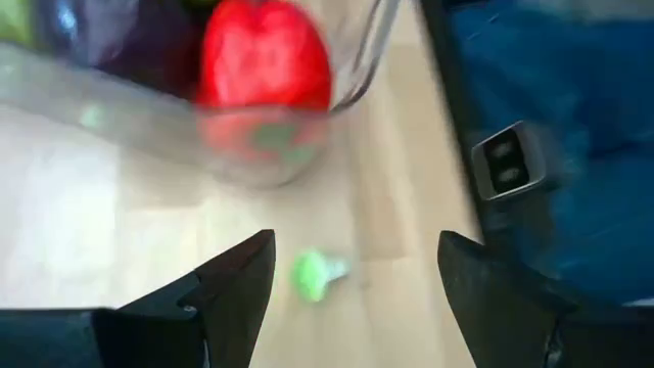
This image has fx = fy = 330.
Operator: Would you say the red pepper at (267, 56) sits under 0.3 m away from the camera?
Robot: yes
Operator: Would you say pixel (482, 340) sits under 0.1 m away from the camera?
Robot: yes
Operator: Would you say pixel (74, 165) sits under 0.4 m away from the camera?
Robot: yes
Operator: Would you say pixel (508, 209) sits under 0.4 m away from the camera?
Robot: yes
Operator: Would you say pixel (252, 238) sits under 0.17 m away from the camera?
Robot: yes
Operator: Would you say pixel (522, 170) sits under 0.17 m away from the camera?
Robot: no
